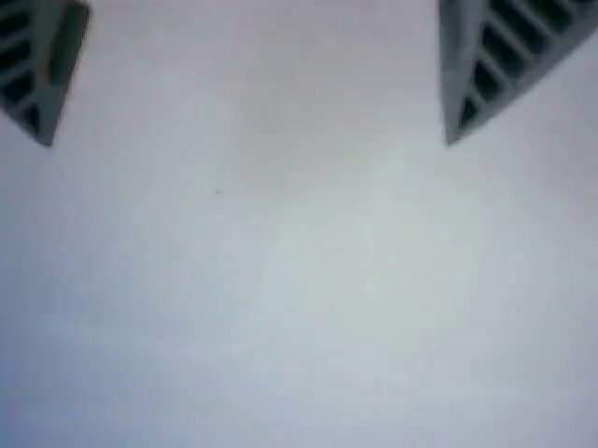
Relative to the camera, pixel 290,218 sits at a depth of 22.5 cm.
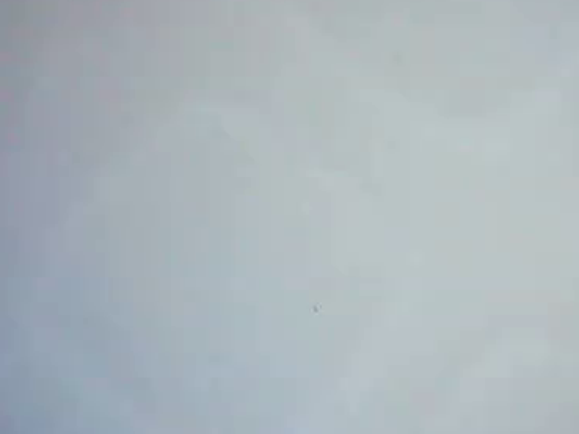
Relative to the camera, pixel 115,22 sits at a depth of 25.8 cm.
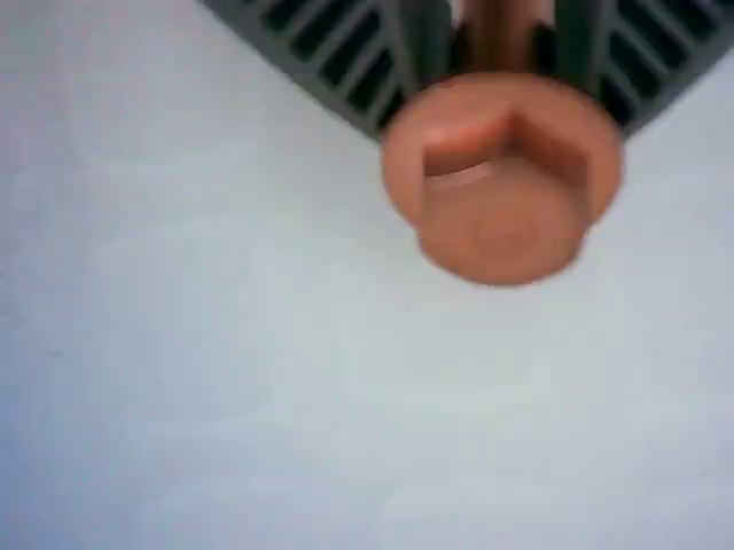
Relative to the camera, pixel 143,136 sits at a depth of 24.3 cm.
